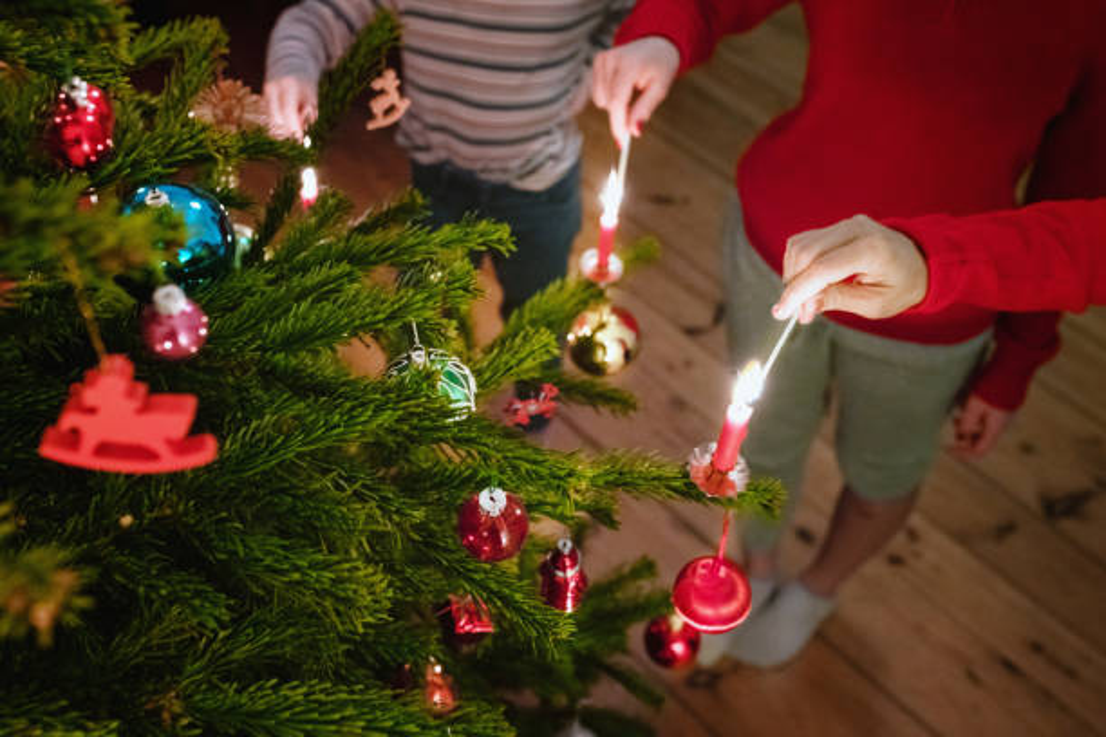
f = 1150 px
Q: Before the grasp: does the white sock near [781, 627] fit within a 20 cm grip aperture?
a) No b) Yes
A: b) Yes
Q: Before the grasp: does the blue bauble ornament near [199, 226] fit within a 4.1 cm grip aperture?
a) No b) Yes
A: a) No
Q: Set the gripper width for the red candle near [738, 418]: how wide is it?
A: 1.4 cm
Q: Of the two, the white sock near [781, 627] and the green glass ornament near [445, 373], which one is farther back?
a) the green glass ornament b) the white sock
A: b) the white sock
